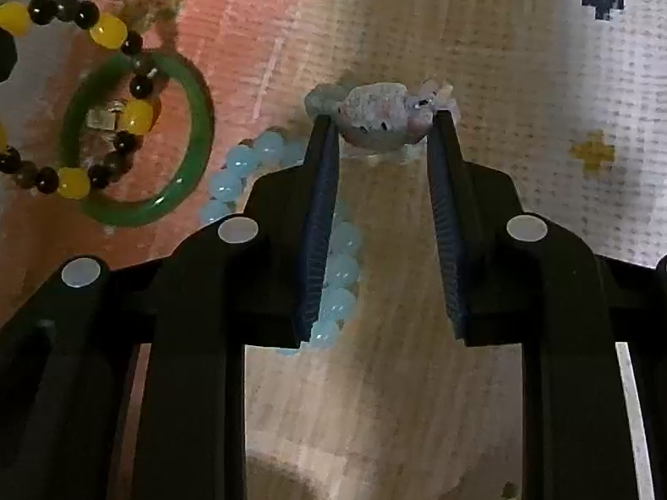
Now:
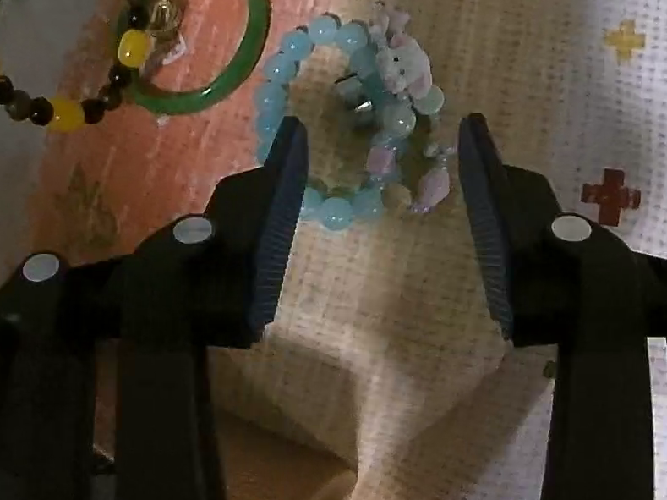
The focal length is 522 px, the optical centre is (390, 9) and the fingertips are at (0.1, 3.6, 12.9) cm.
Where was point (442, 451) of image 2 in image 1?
out of view
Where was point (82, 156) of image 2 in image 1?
[30, 256]
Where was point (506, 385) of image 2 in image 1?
out of view
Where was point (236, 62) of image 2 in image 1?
[180, 175]
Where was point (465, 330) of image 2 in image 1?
[423, 452]
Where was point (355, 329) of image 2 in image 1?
[311, 447]
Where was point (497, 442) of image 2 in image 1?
out of view
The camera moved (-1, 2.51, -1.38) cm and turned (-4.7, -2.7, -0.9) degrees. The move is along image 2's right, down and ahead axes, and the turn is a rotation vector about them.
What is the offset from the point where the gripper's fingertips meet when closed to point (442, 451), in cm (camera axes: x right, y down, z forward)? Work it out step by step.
Same point in image 1: out of view, so can't triangulate
Estimated depth ~ 12.3 cm
Right of the camera ~ 1.7 cm
Down from the camera ~ 14.3 cm
From the fingertips = (right, down, depth) - fingertips = (1.7, 14.3, 12.3) - (0.1, 3.6, 12.9) = (1.6, 10.7, -0.6) cm
Between the fingers? no
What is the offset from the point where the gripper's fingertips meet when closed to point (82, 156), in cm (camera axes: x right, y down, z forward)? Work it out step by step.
Same point in image 1: (30, 256)
Lens distortion: too large to triangulate
Estimated depth ~ 19.0 cm
Right of the camera ~ -13.3 cm
Down from the camera ~ 6.4 cm
From the fingertips = (right, down, depth) - fingertips = (-13.3, 6.4, 19.0) - (0.1, 3.6, 12.9) = (-13.4, 2.8, 6.1) cm
Between the fingers? no
